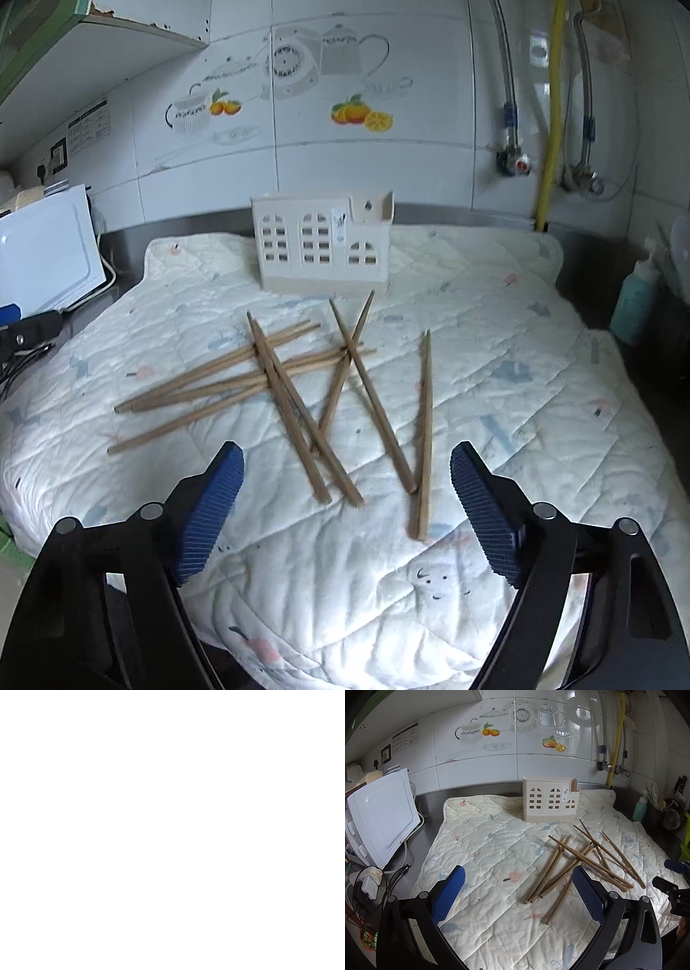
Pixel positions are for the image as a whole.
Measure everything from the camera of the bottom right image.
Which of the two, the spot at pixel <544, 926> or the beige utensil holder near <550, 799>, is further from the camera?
beige utensil holder near <550, 799>
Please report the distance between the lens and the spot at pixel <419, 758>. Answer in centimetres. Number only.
38.0
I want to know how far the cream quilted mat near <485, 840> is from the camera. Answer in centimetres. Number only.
35.7
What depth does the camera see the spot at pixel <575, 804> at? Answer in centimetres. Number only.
42.6
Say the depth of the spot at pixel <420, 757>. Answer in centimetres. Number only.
37.9
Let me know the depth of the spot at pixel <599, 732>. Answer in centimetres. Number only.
39.2
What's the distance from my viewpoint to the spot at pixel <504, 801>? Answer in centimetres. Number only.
49.0
